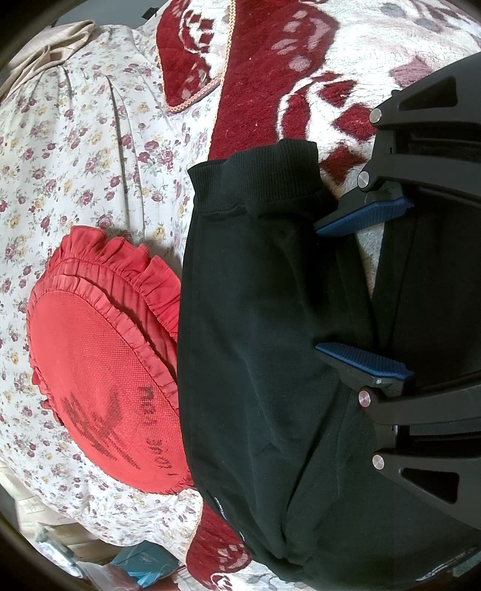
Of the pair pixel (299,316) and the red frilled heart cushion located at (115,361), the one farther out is the red frilled heart cushion located at (115,361).
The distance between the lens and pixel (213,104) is 21.1cm.
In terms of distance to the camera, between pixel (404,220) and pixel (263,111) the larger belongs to pixel (263,111).
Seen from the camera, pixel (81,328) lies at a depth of 19.1cm.
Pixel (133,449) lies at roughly 18.7cm from the camera.
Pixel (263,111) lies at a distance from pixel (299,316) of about 15.3cm.
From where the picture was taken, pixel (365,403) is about 7.3cm away.
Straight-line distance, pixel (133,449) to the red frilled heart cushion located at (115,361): 11.3cm.
